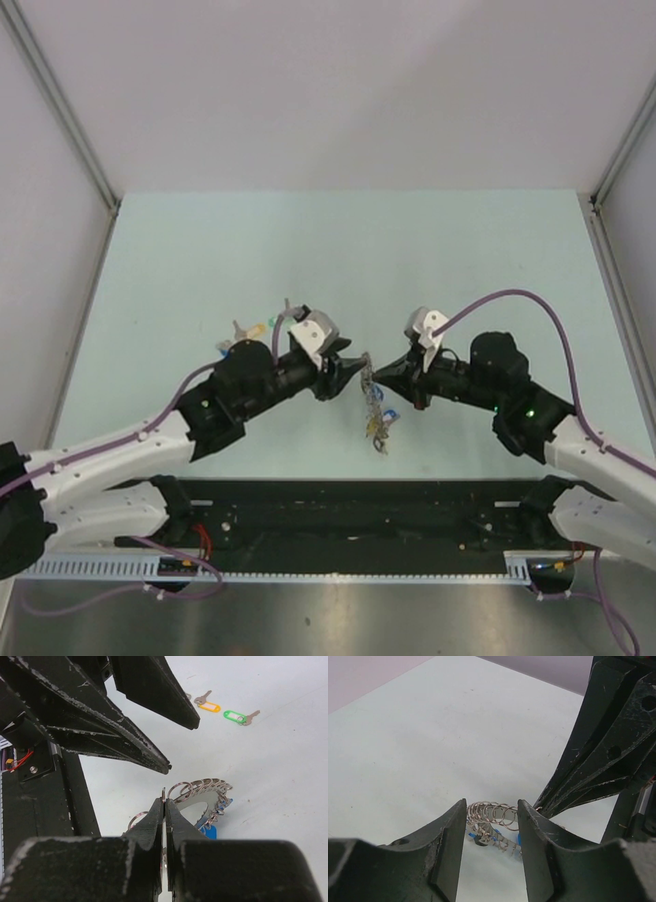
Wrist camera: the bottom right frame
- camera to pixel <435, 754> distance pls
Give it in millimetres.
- 453 millimeters
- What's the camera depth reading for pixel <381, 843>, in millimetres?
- 342 millimeters
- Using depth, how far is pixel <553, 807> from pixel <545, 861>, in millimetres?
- 95 millimeters
